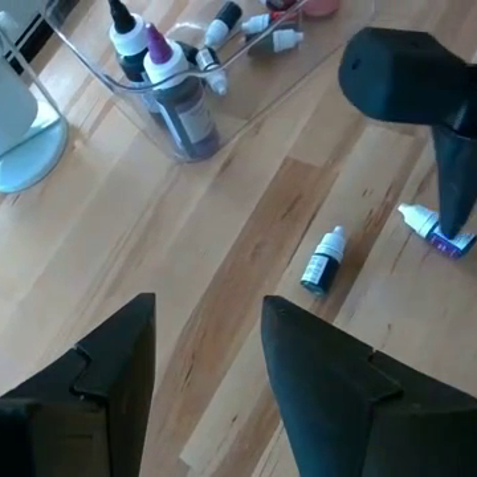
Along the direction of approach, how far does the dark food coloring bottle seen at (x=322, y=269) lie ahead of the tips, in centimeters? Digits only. 16.3
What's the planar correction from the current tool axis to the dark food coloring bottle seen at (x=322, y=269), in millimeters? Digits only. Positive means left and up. [-85, -58]
